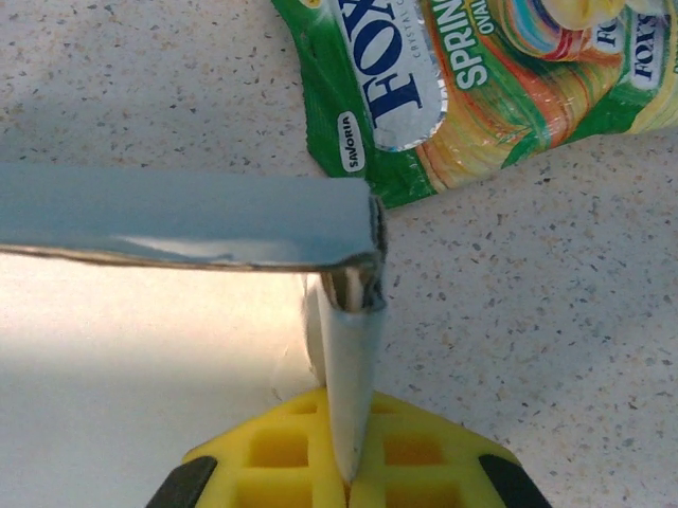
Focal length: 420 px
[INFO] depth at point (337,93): 162 millimeters.
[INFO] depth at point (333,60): 163 millimeters.
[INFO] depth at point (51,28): 176 millimeters.
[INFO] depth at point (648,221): 168 millimeters.
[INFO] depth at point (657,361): 154 millimeters.
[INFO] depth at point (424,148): 150 millimeters.
